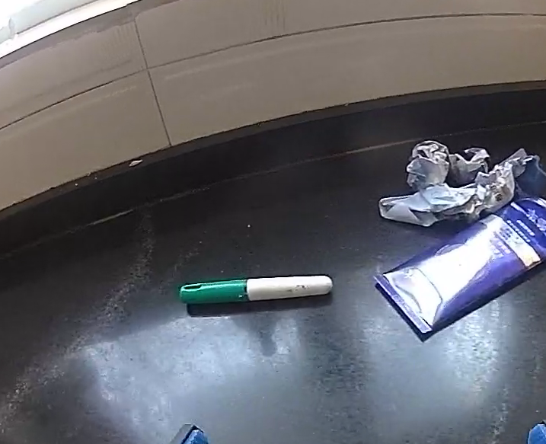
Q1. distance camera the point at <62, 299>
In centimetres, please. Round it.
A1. The point at <62, 299> sits about 34 cm away.

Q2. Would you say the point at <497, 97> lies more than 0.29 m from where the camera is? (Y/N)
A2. Y

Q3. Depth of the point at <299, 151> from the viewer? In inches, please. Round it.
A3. 16 in.

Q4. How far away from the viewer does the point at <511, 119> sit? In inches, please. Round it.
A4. Around 16 in.

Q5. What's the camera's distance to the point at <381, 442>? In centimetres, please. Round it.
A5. I'd say 21 cm.

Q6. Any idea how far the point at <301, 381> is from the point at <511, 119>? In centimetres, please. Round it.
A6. Close to 33 cm.

